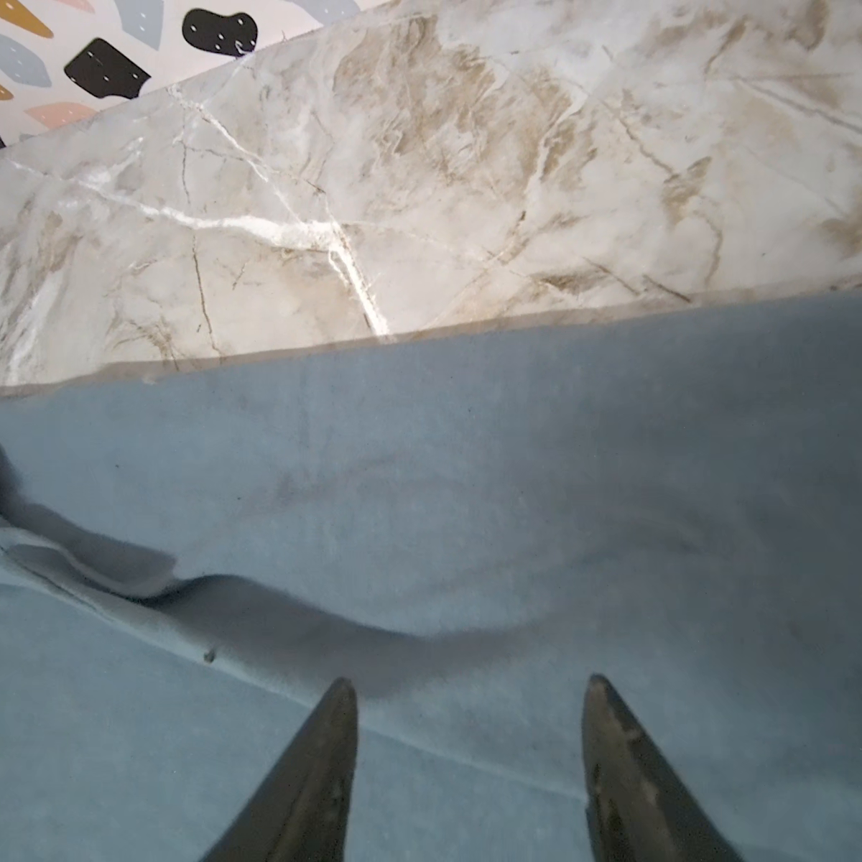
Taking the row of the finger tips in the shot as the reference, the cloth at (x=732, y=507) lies above it.
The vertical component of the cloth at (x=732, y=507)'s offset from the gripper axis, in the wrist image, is 1.0 centimeters up.
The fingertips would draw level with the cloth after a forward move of 4.6 centimeters.
